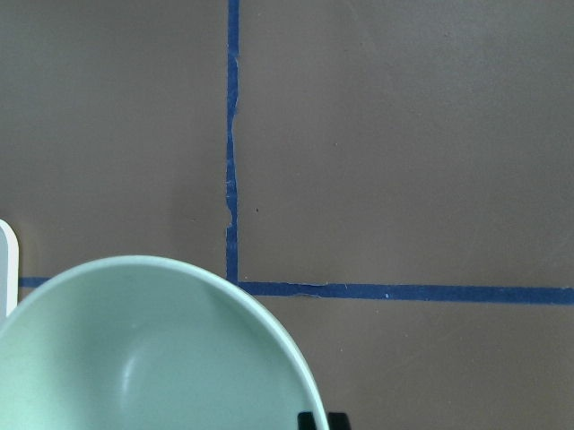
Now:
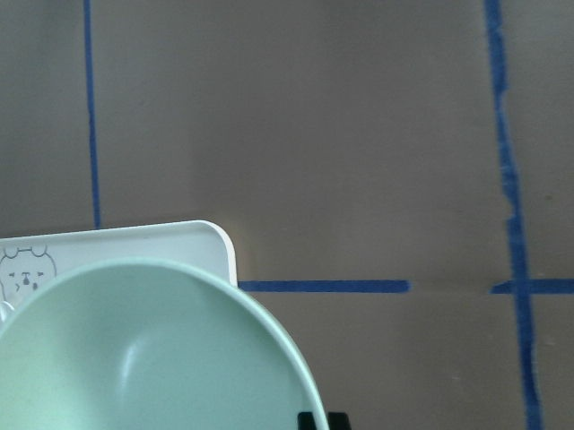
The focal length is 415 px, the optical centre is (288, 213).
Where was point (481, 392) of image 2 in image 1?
hidden
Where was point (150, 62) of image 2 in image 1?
out of view
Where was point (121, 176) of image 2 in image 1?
out of view
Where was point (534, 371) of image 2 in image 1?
hidden
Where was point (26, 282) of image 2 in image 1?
out of view
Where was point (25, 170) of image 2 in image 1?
out of view
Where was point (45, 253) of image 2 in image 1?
out of view
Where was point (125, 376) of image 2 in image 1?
out of view
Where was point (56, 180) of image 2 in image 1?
out of view
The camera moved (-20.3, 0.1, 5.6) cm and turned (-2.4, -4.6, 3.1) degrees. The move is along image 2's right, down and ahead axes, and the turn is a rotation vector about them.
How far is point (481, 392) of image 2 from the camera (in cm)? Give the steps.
Match in image 1: hidden, so can't triangulate
Depth ≈ 28.4 cm
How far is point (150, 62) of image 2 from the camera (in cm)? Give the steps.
Match in image 1: out of view, so can't triangulate
Depth ≈ 41.3 cm
